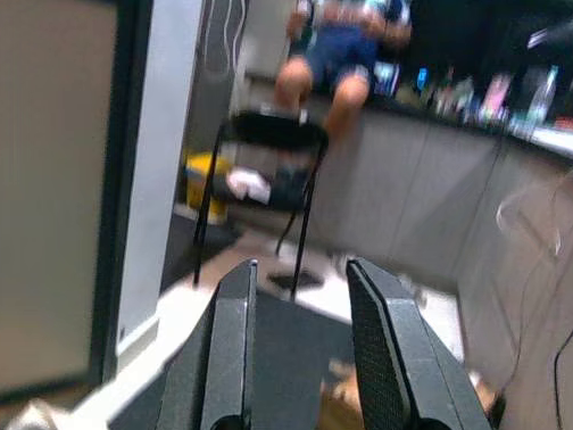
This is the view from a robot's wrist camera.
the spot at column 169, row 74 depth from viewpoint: 100.0 centimeters
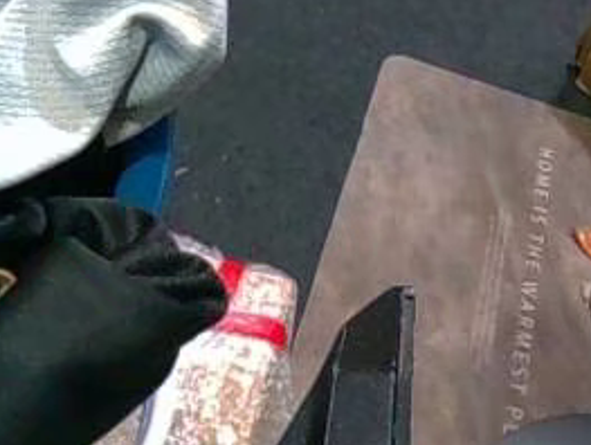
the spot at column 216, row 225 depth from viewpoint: 83.8 centimeters
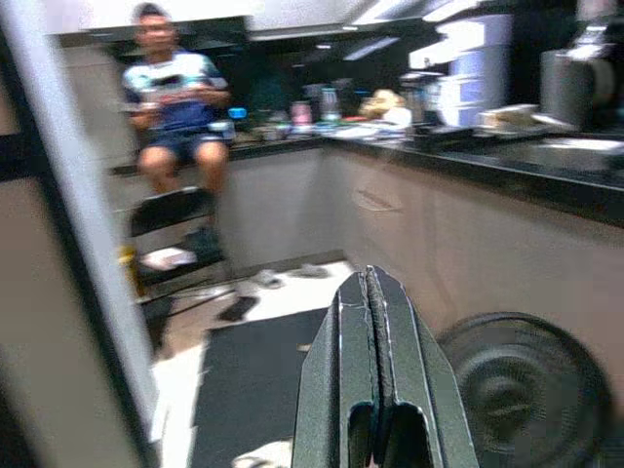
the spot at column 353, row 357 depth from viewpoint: 7.1 centimeters
